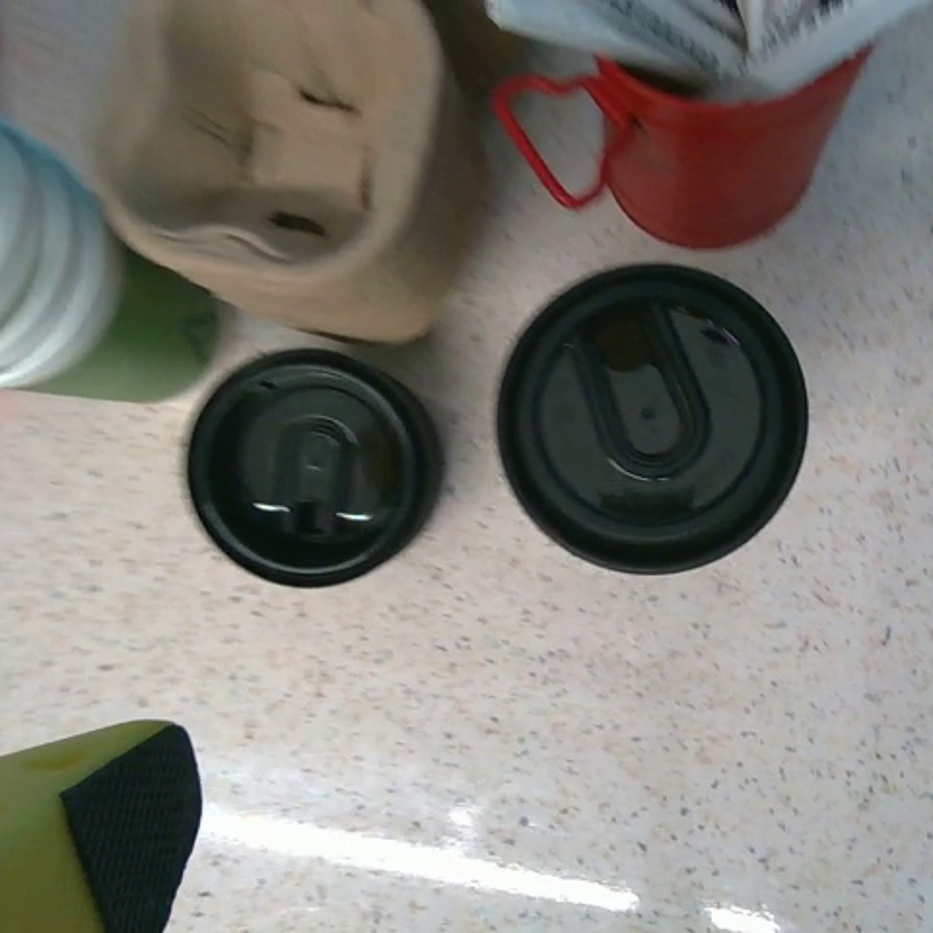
For horizontal centring in the image, the brown cardboard carrier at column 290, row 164 has to move to the right.
On the horizontal axis of the image, the black lid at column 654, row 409 is positioned relative to the gripper on the right.
Considering only the image's vertical axis, the way the brown cardboard carrier lies from the black lid is up.
